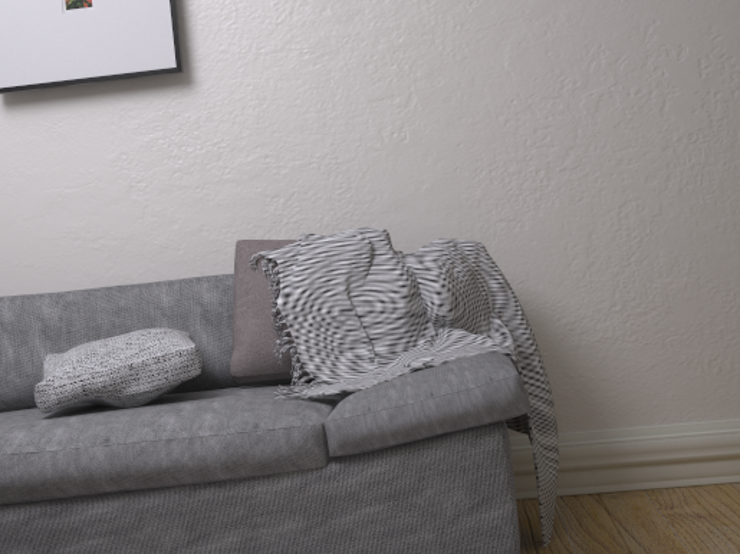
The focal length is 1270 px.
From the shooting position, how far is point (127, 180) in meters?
3.79

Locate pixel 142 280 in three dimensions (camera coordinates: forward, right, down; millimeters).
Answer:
(3796, -683, 11)

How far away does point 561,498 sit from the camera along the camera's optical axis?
3692 mm

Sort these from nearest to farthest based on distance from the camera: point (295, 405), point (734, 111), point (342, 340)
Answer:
point (295, 405)
point (342, 340)
point (734, 111)

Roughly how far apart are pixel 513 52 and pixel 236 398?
4.59ft

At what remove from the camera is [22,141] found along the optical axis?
3.81m

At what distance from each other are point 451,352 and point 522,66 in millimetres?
1037

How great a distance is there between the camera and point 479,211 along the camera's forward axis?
12.2 ft

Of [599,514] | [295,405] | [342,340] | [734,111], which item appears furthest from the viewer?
[734,111]

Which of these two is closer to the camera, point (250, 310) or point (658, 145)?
point (250, 310)

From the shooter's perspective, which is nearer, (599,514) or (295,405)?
(295,405)

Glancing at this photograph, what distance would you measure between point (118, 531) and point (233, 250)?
1292 mm

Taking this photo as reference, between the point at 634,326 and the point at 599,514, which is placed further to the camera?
the point at 634,326

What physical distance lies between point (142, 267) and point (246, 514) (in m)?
1.35

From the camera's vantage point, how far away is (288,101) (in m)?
3.75

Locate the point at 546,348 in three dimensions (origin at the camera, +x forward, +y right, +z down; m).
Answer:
(3.73, 0.51, 0.21)

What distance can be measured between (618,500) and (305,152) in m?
1.34

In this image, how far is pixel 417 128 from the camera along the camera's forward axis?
3.73 metres

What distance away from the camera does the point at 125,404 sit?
3.01 m

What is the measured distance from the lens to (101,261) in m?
3.80

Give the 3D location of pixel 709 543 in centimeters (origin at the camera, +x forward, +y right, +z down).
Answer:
(306, 80, 63)

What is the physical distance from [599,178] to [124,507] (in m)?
1.76

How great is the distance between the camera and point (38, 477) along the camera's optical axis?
2.64 metres
